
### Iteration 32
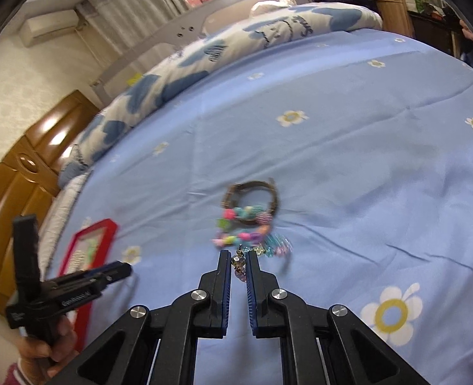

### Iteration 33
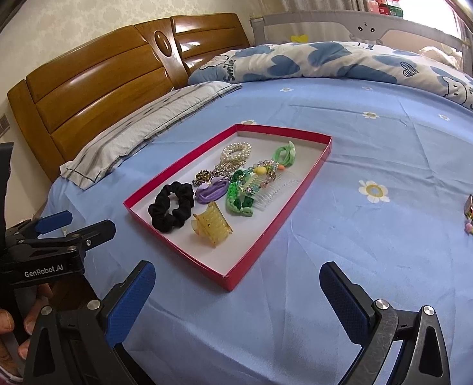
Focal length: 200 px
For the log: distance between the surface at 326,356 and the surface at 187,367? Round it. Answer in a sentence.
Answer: The 3D distance between the surface at 326,356 and the surface at 187,367 comes to 4 inches.
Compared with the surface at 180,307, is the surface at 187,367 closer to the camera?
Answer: Yes
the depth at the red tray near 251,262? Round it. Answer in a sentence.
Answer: The red tray near 251,262 is at a depth of 7 inches.
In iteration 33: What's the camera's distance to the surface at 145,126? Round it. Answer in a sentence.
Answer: The distance from the camera to the surface at 145,126 comes out to 22 inches.
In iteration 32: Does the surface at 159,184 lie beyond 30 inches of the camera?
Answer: No
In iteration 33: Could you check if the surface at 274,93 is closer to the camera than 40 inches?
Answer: Yes
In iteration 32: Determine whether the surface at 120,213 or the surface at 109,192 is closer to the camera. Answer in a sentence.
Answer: The surface at 120,213 and the surface at 109,192 differ in depth, and the closer of them is the surface at 120,213.
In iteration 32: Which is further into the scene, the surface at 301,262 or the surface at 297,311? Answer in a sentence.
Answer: Of the surface at 301,262 and the surface at 297,311, the one farther from the camera is the surface at 301,262.
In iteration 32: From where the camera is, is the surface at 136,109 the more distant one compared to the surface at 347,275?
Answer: Yes
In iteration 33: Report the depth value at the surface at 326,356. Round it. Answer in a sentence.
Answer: The surface at 326,356 sits 4 inches from the camera.
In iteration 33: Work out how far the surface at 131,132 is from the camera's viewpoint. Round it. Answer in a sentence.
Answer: Seen from the camera, the surface at 131,132 lies at a depth of 21 inches.
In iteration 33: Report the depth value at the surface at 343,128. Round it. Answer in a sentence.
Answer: Seen from the camera, the surface at 343,128 lies at a depth of 14 inches.
